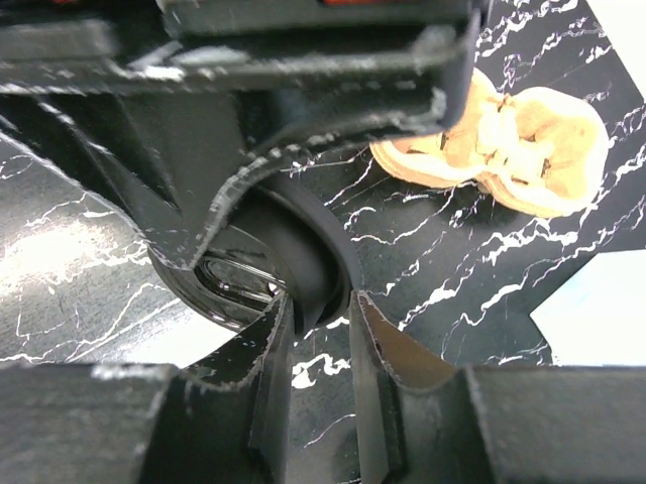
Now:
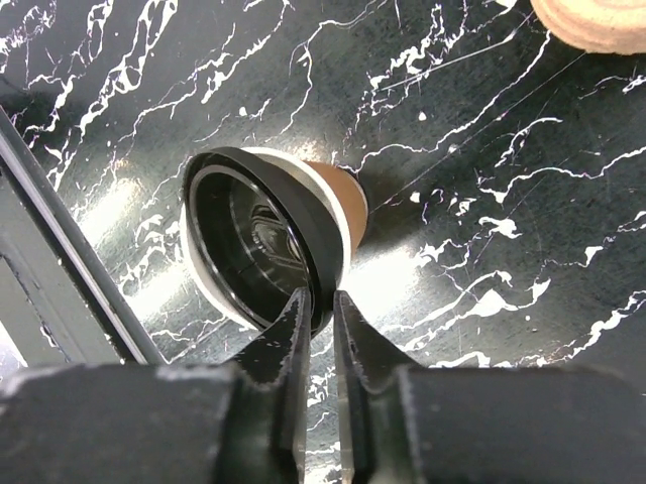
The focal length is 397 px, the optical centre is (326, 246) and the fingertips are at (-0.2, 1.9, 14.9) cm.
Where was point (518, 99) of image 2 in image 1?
[354, 194]
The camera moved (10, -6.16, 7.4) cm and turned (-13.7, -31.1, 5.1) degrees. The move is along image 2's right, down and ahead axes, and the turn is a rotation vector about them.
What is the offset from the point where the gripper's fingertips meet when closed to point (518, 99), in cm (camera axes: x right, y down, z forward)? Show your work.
Same point in image 1: (354, 194)
Lens distortion: small
With the camera's turn undone = (354, 194) rotated by (13.7, 31.1, -5.1) degrees = (607, 51)
Parallax in x = 607 - 518 = 89 px
Pixels from centre = 607 - 326 = 281 px
Depth = (focal length × move right - pixels from centre × move ahead) / parallax = (397 × 10 - 281 × 7.4) / 89 = (3970 - 2079.4) / 89 = 1890.6 / 89 = 21.2 cm
Right of the camera ≈ 10.3 cm
Down from the camera ≈ -8.0 cm
From the fingertips = (right, down, depth) - fingertips = (10.3, -8.0, 21.2) - (-0.2, 1.9, 14.9) = (10.5, -9.9, 6.3) cm
Would the fingertips close on that exact spot? no
